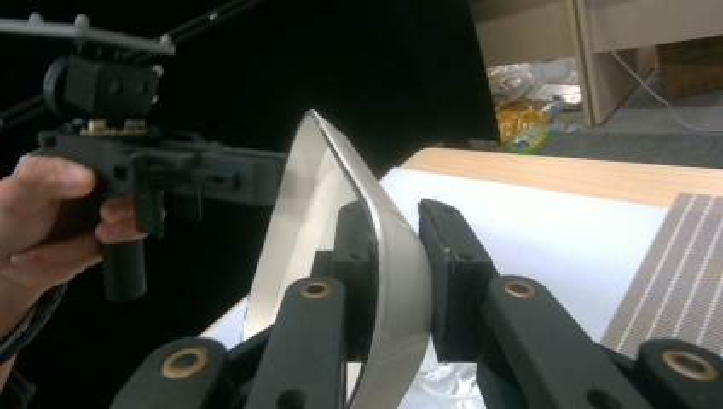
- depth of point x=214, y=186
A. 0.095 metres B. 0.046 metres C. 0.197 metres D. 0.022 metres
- C. 0.197 metres
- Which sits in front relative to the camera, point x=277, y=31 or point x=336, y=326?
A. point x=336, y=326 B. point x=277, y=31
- A. point x=336, y=326
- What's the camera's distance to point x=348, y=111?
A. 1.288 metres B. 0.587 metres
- A. 1.288 metres
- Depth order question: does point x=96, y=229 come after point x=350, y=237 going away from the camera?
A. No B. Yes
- B. Yes
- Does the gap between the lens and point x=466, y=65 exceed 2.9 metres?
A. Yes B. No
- B. No
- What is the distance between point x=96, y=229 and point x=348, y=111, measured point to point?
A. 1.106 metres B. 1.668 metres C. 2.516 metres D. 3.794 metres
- A. 1.106 metres
